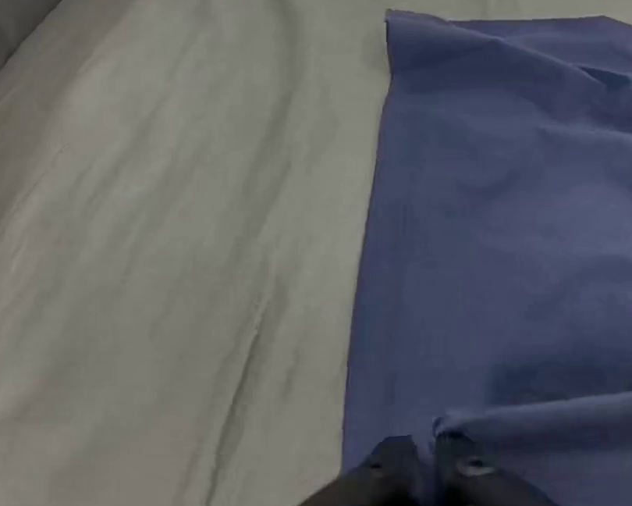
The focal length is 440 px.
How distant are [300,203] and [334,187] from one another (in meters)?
0.018

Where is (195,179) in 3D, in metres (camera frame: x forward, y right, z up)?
(0.243, -0.068, 0.040)

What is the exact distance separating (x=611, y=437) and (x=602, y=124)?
159 mm

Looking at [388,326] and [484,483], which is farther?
[388,326]

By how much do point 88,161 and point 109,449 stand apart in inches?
7.42

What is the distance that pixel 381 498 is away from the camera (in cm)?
7.7

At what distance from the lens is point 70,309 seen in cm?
22.0

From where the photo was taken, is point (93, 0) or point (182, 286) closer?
point (182, 286)

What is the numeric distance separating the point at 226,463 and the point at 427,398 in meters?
0.083

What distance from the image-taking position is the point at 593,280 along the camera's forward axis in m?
0.153

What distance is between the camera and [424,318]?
6.70 inches

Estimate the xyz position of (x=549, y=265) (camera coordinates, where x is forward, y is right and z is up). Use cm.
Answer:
(16.3, 9.4, -0.5)

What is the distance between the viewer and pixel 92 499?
0.167 metres

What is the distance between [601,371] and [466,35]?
19.3cm

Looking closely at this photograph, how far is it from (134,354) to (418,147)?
6.67 inches

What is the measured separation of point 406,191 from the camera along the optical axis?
0.203 m

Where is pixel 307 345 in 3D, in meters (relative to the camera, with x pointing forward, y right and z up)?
(0.179, -0.004, -0.037)

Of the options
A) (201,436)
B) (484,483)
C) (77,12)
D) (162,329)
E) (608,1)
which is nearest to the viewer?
(484,483)

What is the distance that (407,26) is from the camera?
0.237 m

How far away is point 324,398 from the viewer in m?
0.167

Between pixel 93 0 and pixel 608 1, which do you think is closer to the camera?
pixel 608 1

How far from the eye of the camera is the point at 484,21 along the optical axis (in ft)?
0.872

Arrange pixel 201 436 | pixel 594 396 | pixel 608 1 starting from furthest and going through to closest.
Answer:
pixel 608 1, pixel 201 436, pixel 594 396
